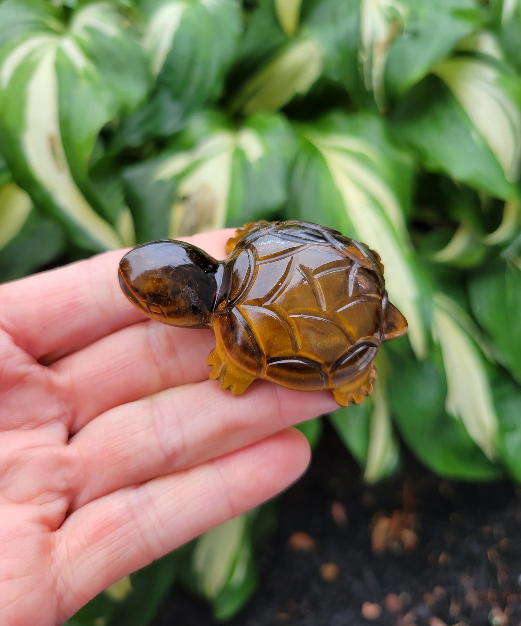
- What is the distance between the camera and the tiger's eye turtle figurine?
a: 75 mm
b: 142 mm
- b
- What is the distance between the camera and the spot at (x=341, y=291)?
a: 72 mm
b: 142 mm
- b
- What is the distance between the camera and the spot at (x=407, y=376)?
a: 178 mm
b: 317 mm
- a
- What is the distance between the camera and the spot at (x=264, y=407)?
a: 148 mm
b: 266 mm
- a
